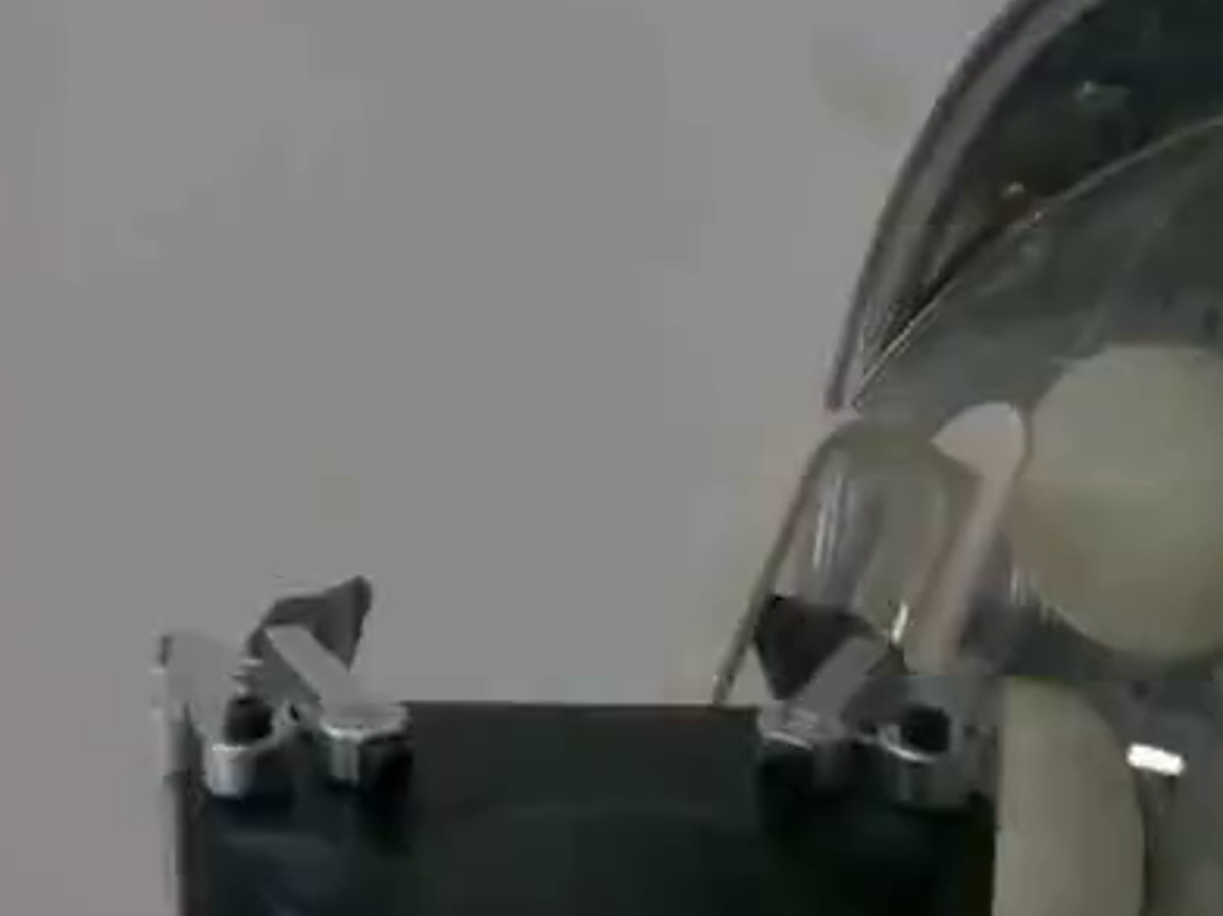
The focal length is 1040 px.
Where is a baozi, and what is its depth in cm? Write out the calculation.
Location: (1155, 495)
Opposite edges: (1119, 652), (1189, 347)
Apparent size = sqrt((1189 - 1119)**2 + (652 - 347)**2) = 313 px
True size ~ 7.6 cm
Distance from the camera = focal length * true size / apparent size = 1040 * 7.6 / 313 = 25.3 cm
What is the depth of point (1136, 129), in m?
0.270
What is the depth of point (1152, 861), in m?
0.256
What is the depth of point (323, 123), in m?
0.656
